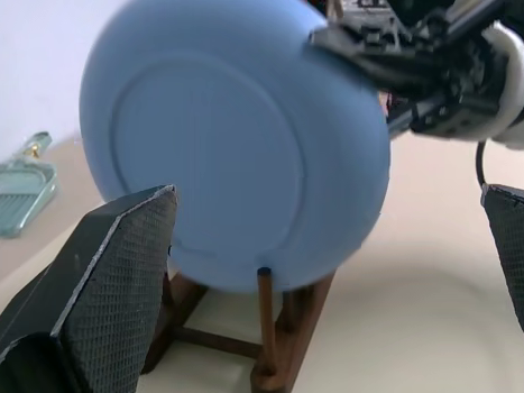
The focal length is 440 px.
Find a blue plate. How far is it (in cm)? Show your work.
Location: (208, 97)
Edge pixels: (117, 15), (358, 246)
Span in the image = √((358 − 117)² + (246 − 15)²) = 334 px
Physical span ≈ 17.2 cm
Distance from the camera = focal length × physical span ÷ span in the image = 440 × 17.2 ÷ 334 = 22.7 cm
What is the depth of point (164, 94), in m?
0.220
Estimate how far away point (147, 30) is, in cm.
21.1
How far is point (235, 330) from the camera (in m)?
0.325
